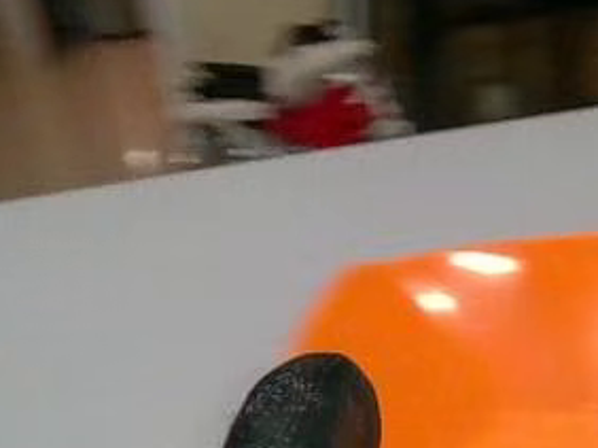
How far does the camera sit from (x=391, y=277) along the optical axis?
1.025ft

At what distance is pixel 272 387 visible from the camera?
8.2cm

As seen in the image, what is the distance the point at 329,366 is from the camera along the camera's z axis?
0.085 m

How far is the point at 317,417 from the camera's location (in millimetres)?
76
